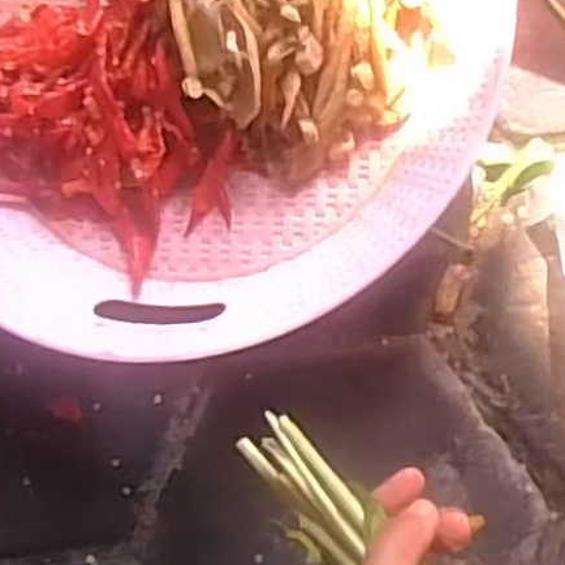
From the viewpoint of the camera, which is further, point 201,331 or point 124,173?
point 124,173

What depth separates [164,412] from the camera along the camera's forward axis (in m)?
0.52

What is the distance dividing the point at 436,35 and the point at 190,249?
17.8cm

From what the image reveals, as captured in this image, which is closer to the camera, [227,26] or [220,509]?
[227,26]

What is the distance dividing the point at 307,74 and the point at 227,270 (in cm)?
11.5

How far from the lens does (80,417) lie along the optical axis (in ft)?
1.71

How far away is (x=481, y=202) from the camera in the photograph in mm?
508

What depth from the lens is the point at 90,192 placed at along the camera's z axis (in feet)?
1.68

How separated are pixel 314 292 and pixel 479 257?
0.11 meters

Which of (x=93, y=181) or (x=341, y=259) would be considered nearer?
(x=341, y=259)

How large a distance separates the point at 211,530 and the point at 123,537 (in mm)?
49

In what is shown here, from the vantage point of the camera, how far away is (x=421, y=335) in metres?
0.50

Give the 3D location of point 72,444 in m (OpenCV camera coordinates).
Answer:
(-0.113, 0.088, 0.521)

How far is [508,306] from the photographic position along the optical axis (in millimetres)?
488

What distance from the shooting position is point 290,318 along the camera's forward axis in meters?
0.44

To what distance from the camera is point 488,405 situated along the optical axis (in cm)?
48.8

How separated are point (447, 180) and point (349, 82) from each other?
0.08m

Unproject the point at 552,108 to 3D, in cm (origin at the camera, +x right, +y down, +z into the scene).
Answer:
(14.9, -9.6, 48.5)

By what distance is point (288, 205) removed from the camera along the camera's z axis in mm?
501

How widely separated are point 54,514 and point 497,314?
0.27 meters

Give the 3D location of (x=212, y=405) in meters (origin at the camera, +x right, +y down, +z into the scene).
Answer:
(-0.037, 0.068, 0.515)
